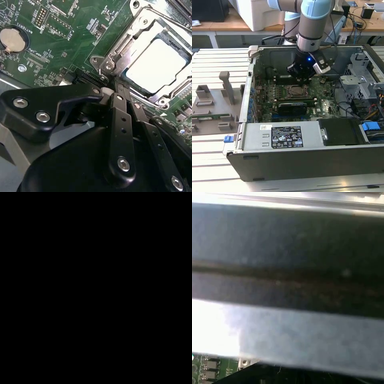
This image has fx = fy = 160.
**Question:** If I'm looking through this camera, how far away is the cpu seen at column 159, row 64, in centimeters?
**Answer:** 13.7 centimetres

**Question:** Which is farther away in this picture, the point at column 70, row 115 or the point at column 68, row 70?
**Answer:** the point at column 68, row 70

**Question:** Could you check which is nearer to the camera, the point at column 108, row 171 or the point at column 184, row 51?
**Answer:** the point at column 108, row 171

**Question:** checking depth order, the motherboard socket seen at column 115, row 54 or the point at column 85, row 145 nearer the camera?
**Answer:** the point at column 85, row 145

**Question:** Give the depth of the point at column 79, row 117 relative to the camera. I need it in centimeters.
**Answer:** 11.2 centimetres

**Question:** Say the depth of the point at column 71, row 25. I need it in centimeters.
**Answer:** 13.1 centimetres

